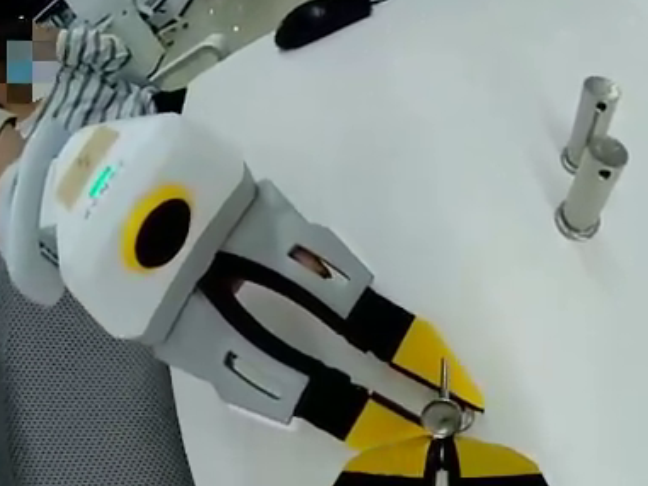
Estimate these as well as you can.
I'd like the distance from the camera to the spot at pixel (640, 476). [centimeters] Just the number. 9.2
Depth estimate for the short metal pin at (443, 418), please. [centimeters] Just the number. 10.8
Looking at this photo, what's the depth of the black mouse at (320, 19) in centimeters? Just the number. 33.2
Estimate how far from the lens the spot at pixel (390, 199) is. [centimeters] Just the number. 21.7
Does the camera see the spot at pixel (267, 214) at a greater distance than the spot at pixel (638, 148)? No
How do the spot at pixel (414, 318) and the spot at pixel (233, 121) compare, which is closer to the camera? spot at pixel (414, 318)
